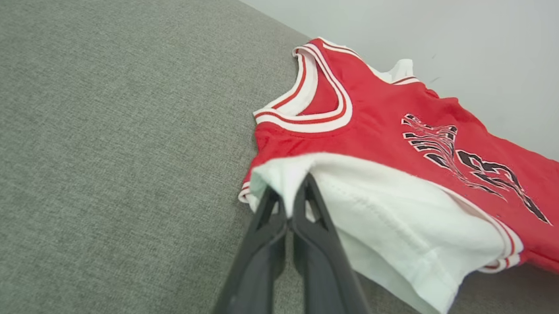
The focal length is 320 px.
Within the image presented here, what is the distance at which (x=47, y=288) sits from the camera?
0.438 feet

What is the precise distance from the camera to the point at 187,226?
0.169 meters

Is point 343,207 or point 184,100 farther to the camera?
point 184,100

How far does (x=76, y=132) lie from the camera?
17.7cm

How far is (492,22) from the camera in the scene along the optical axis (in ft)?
1.851

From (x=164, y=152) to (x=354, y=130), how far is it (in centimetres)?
15.6

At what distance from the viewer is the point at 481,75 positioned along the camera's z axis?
61.6 cm

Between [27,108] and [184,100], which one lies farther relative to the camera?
[184,100]

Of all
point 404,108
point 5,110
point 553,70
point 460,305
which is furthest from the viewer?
point 553,70

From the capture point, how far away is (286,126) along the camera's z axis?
0.773 feet

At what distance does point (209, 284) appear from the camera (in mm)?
156

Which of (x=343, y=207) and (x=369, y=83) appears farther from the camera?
(x=369, y=83)

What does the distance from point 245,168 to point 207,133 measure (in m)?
0.035

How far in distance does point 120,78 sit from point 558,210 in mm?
437

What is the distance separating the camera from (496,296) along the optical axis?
214 mm

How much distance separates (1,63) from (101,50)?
0.196 ft

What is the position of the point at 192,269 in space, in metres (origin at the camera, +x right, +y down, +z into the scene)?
(-0.044, 0.057, 0.157)

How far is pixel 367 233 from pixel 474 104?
25.84 inches

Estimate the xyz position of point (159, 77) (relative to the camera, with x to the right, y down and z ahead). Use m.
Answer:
(-0.086, -0.057, 0.231)

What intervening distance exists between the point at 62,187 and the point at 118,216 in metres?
0.031

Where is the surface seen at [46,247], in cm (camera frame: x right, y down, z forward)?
(-10.6, 4.1, 14.1)

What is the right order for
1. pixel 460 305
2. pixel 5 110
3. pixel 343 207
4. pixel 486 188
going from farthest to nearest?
pixel 486 188, pixel 460 305, pixel 5 110, pixel 343 207

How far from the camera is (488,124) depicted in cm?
66.6
